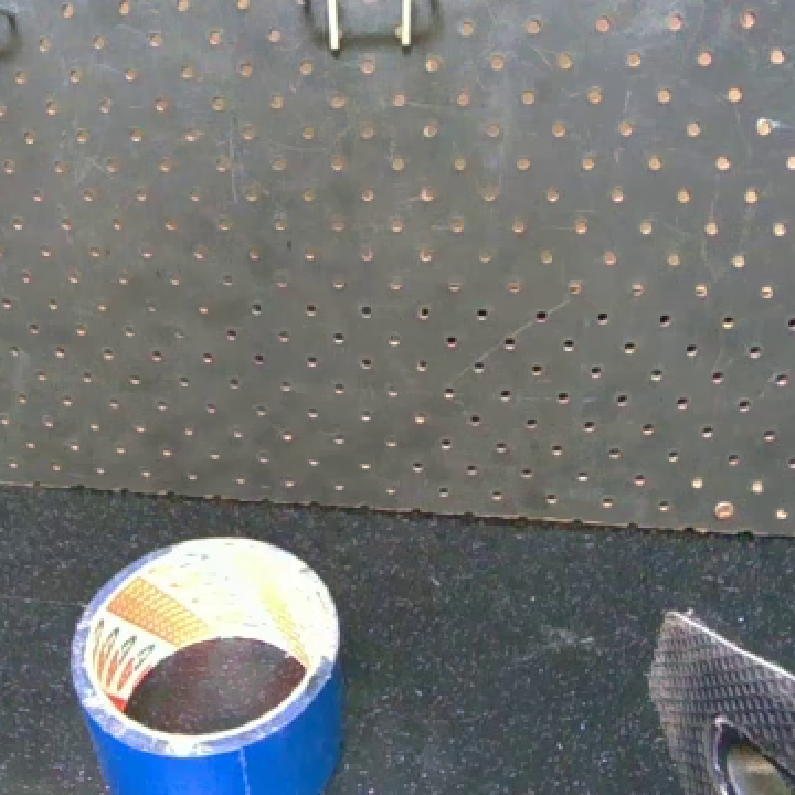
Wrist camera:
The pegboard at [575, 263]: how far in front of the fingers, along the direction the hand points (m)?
about 0.221m
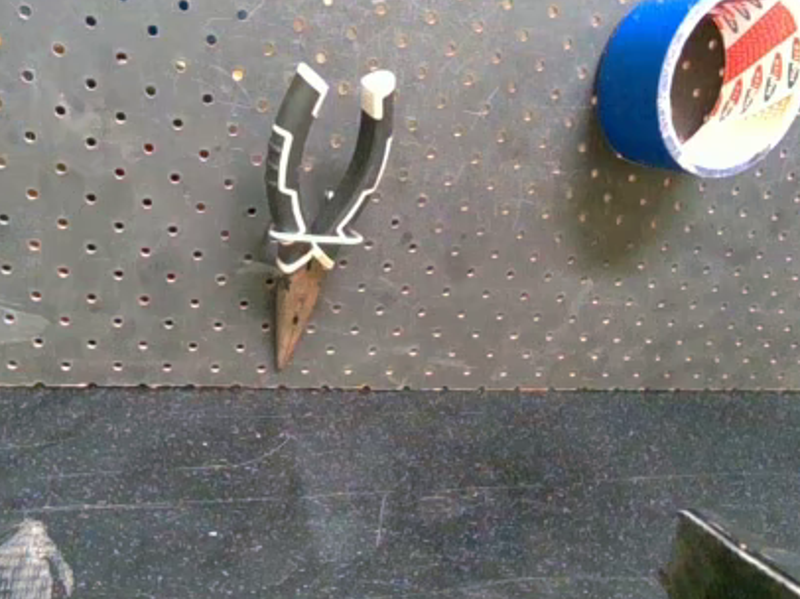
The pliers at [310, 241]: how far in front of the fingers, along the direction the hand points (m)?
about 0.218m
